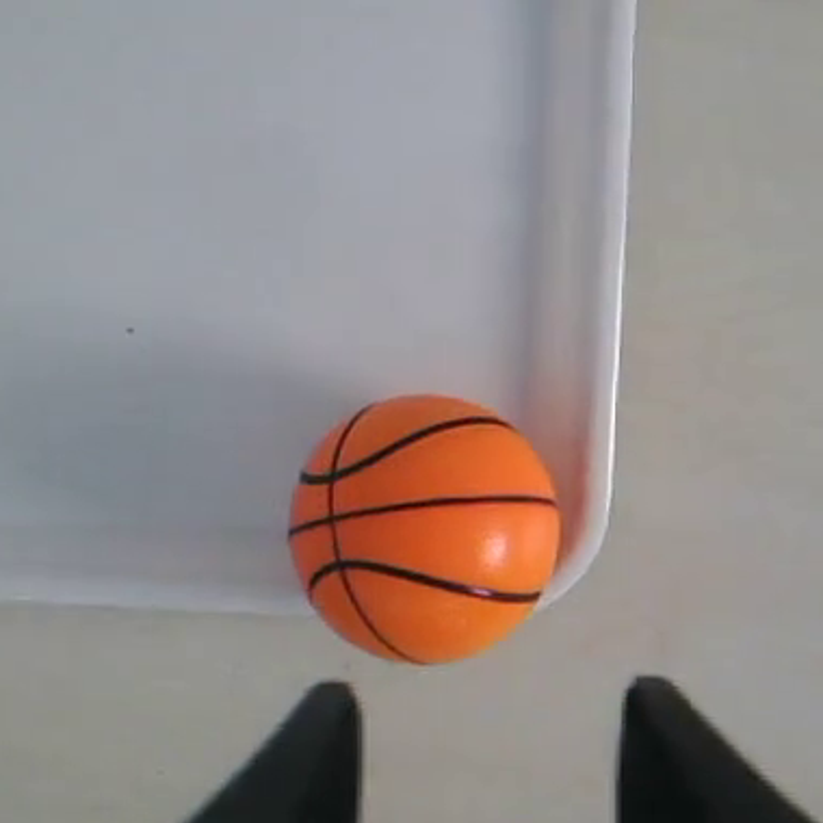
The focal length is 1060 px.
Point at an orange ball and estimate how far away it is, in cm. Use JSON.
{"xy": [423, 503], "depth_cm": 21.2}
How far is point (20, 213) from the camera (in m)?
0.265
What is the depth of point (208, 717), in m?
0.105
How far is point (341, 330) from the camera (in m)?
0.264
